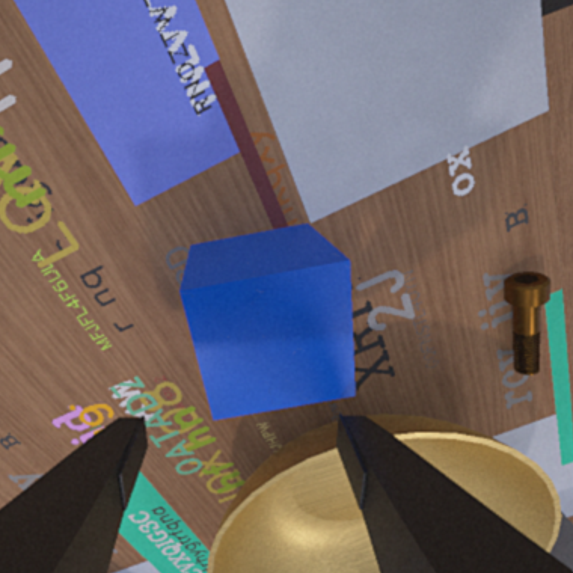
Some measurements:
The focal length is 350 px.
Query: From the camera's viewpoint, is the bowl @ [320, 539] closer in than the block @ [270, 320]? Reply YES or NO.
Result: NO.
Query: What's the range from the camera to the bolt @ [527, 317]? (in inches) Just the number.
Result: 7.9
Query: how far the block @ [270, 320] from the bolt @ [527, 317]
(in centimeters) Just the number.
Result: 15.0
